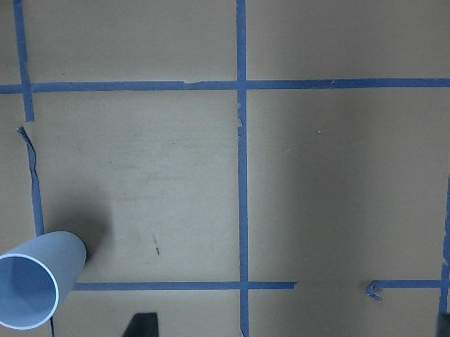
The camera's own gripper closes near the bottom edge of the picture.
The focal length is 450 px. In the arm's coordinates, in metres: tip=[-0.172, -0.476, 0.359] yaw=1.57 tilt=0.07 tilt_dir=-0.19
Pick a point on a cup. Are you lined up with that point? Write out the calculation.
Cup: at (25, 281)
Where the gripper would land: (273, 155)
Error right in the image ≈ -0.275 m
Error up in the image ≈ -0.132 m
Image right, in the arm's axes = (cos(yaw), sin(yaw)) = (cos(1.57), sin(1.57)) = (0.001, 1.000)
Image up, in the arm's axes = (-sin(yaw), cos(yaw)) = (-1.000, 0.001)
Move = error right * image right + error up * image up = -0.275 * (0.001, 1.000) + (-0.132) * (-1.000, 0.001) = (0.132, -0.275) m
Goal = tip + move = (-0.172, -0.476) + (0.132, -0.275) = (-0.040, -0.751) m
Length of the move = sqrt(0.132^2 + (-0.275)^2) = 0.305 m
Lined up (within 0.02 m)? 0.305 >= 0.02, so no
